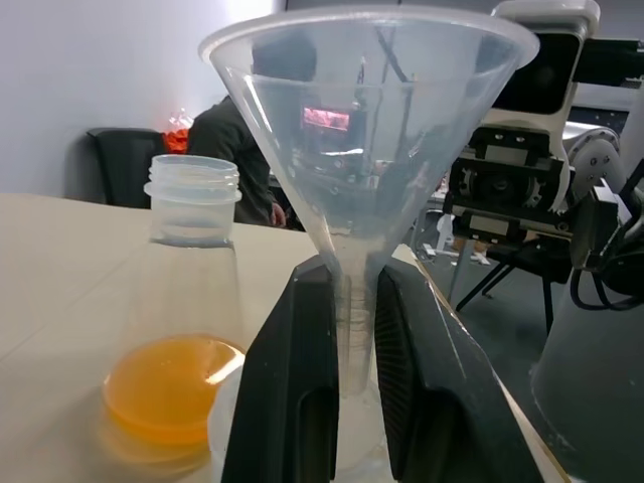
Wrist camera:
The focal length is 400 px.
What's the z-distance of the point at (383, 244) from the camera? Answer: Maybe 3.4 inches.
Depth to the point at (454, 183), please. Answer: The depth is 8.3 inches.
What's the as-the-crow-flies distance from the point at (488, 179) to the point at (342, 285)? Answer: They're about 5.7 inches apart.
